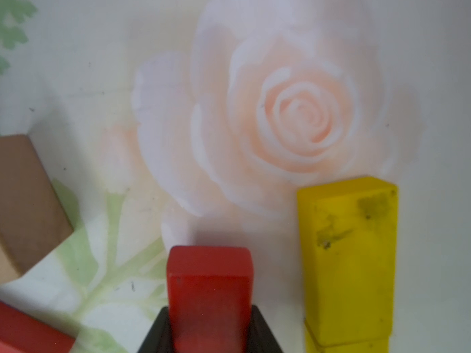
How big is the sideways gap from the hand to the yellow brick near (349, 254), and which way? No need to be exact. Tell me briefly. Estimate: 51 mm right.
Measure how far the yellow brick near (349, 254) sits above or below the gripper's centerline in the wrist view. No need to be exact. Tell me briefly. It's 30 mm up.
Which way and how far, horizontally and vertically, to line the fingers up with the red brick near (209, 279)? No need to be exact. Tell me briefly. It needs 0 mm left and 28 mm up.
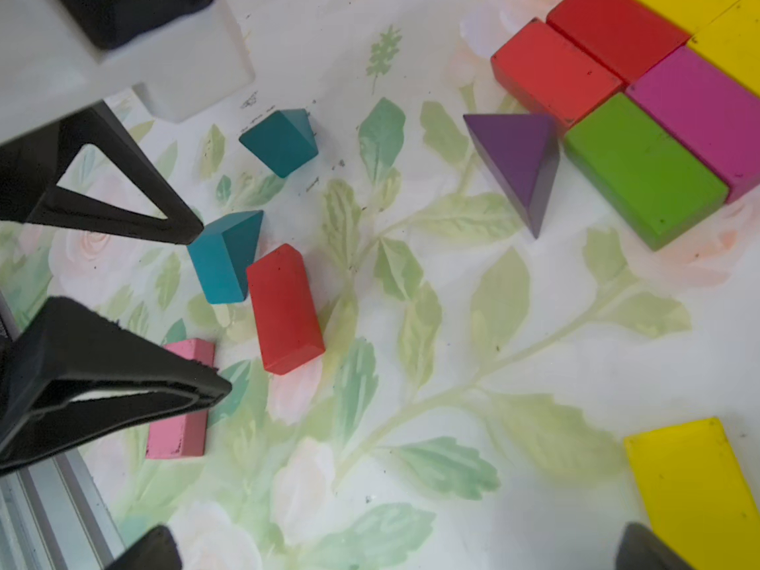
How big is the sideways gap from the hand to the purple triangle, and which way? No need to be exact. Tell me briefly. Estimate: 50 mm right.
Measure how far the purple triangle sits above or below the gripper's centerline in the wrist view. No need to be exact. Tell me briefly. It's 49 mm up.
